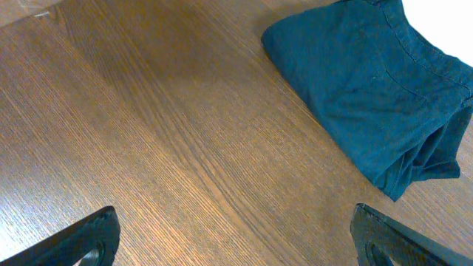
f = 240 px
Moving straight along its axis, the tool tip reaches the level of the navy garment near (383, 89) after two hundred forty-four millimetres.
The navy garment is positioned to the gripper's right.
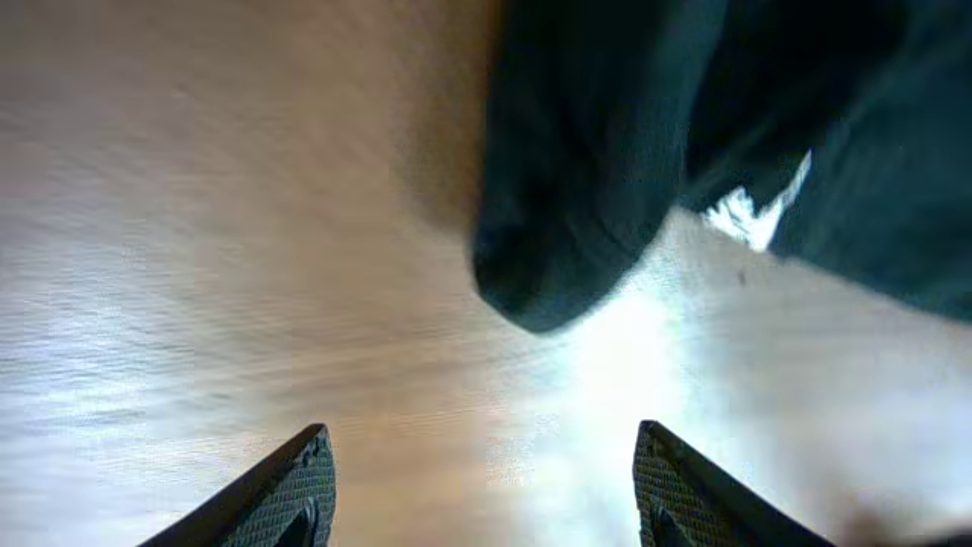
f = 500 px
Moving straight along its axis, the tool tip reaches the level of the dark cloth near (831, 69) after eighty-three millimetres.
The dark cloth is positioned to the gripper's right.
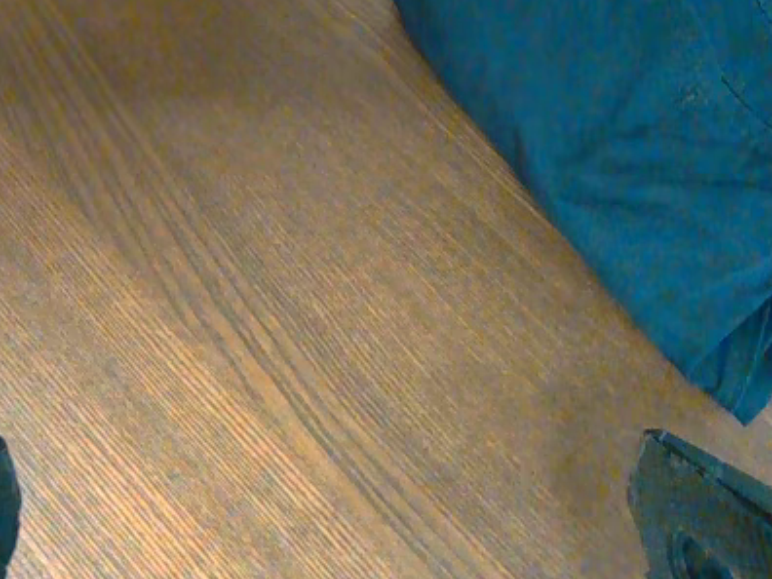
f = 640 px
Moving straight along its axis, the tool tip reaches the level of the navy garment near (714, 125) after two hundred forty-five millimetres.
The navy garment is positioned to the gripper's right.
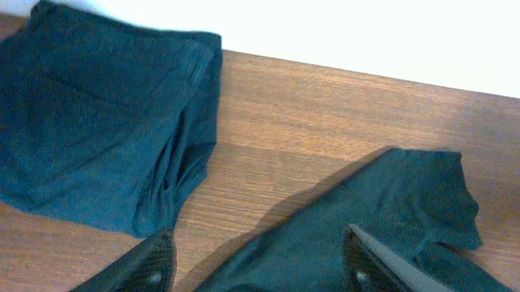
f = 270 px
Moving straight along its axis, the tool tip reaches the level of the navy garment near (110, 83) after two hundred thirty-nine millimetres.
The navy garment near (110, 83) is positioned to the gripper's left.
